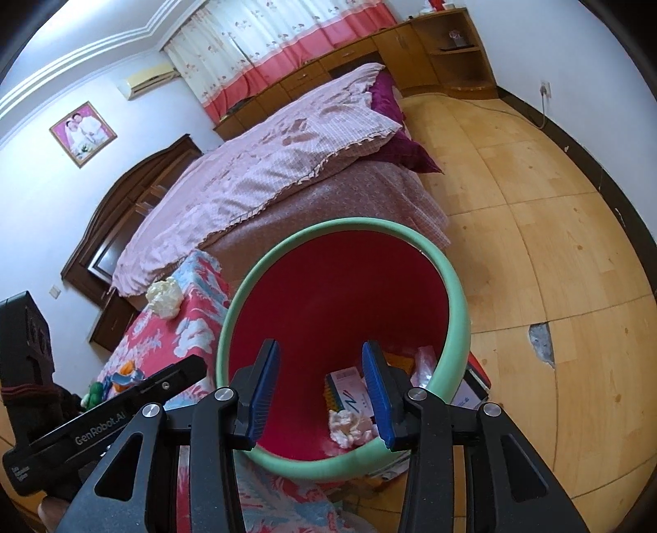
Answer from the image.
> which of the surface at (319, 136) and the surface at (195, 88) does the camera see from farther away
Use a full sentence.
Comparing how far the surface at (319, 136) and the surface at (195, 88) are from the camera, the farther is the surface at (195, 88).
> What's the distance from my viewpoint to the surface at (483, 208), in centimeters? Use a full sentence.
From where the picture was taken, the surface at (483, 208) is about 80.1 cm away.
> Of the surface at (200, 95) and the surface at (339, 311), which lies nearer to the camera? Use a full sentence.
Of the surface at (339, 311) and the surface at (200, 95), the one nearer the lens is the surface at (339, 311).
> Is the separation between the surface at (457, 282) and the camera under 30 cm?
Yes.
> I'd like to know the distance between the surface at (357, 443) and the surface at (195, 88). In centimeters, please. Use a full sentence.
Between the surface at (357, 443) and the surface at (195, 88), the distance is 388.5 cm.
> the depth at the surface at (357, 443), in centimeters? Use a full sentence.
Relative to the camera, the surface at (357, 443) sits at a depth of 27.1 cm.
